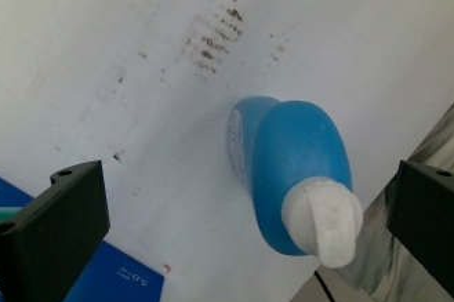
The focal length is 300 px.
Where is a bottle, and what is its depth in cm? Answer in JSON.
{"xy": [286, 148], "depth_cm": 14.5}
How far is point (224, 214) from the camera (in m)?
0.33
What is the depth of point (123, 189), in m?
0.31
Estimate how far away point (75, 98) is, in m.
0.29
